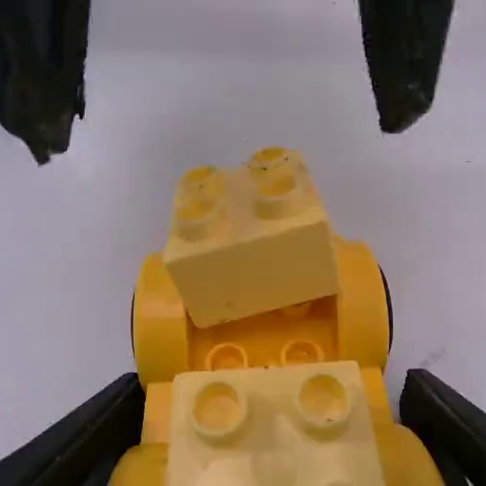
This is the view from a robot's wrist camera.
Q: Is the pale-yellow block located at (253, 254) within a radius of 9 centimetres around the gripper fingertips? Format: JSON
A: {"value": true}
